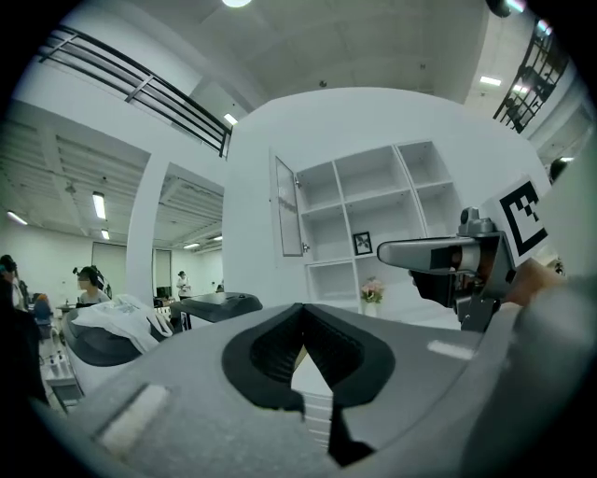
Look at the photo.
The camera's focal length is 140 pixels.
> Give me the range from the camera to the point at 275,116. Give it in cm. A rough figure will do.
151 centimeters from the camera.
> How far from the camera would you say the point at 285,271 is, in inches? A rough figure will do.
It's roughly 46 inches from the lens.
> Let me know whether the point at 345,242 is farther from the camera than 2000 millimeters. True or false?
false
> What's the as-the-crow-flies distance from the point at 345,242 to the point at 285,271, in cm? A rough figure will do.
Just about 54 centimeters.
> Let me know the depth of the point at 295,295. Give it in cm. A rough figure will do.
About 110 centimeters from the camera.
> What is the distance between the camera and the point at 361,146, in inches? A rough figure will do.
40 inches, roughly.
